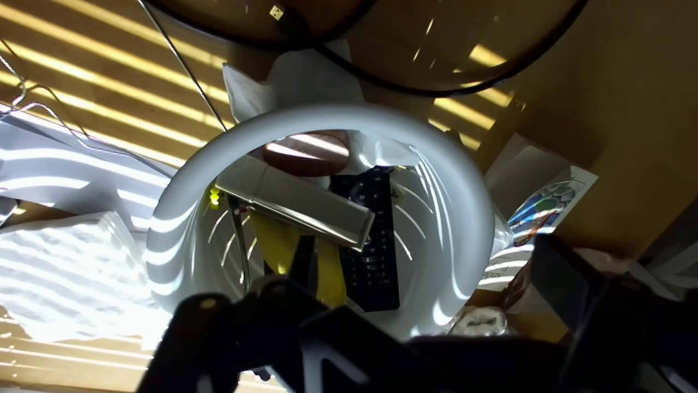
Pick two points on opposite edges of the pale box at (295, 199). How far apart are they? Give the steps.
True size ≈ 3.7 cm
Edges: (285, 222), (304, 180)
Apparent size = √((304 − 285)² + (222 − 180)²) = 46 px
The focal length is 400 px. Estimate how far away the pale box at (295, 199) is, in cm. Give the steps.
Distance from the camera = focal length × true size / apparent size = 400 × 3.7 / 46 = 32.2 cm
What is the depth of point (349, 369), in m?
0.082
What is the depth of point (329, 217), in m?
0.317
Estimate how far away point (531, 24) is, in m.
0.396
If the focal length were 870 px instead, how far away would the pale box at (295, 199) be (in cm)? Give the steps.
Distance from the camera = focal length × true size / apparent size = 870 × 3.7 / 46 = 70.0 cm
